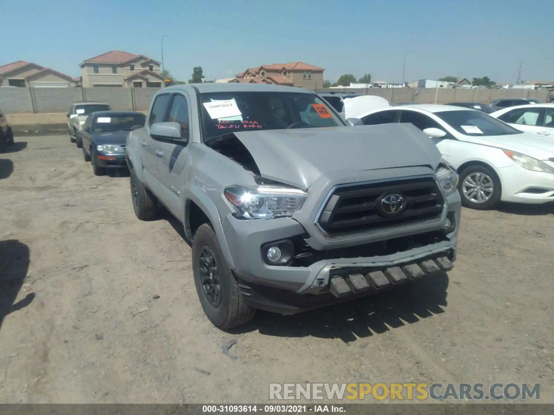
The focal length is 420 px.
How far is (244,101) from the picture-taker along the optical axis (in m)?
4.29

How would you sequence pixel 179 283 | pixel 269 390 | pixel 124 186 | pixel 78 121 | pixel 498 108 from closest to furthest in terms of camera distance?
1. pixel 269 390
2. pixel 179 283
3. pixel 124 186
4. pixel 78 121
5. pixel 498 108

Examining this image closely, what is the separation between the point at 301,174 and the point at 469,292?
2.22 m

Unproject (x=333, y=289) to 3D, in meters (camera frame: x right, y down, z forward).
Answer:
(0.37, 0.53, 2.72)

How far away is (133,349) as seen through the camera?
10.5 feet

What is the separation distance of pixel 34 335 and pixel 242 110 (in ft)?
8.82

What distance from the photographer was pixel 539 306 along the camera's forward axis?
3682mm

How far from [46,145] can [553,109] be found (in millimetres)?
16590

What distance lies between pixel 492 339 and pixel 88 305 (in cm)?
343

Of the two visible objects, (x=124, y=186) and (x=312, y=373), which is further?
(x=124, y=186)

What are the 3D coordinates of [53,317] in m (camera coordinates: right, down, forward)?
(-1.95, 0.96, 3.67)

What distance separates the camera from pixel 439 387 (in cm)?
274

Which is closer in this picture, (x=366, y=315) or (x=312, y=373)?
(x=312, y=373)

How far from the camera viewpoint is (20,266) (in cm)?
476

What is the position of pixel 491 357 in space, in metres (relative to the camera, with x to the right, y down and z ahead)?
(1.53, 1.07, 3.01)

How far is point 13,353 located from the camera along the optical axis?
317cm

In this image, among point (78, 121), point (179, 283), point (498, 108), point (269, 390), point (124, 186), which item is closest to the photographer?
point (269, 390)

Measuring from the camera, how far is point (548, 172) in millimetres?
6121

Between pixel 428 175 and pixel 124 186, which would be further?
pixel 124 186

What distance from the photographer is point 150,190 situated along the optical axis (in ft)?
18.0

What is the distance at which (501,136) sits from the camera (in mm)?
7016

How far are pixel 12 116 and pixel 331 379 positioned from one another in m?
34.5

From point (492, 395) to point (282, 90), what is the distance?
11.2 ft
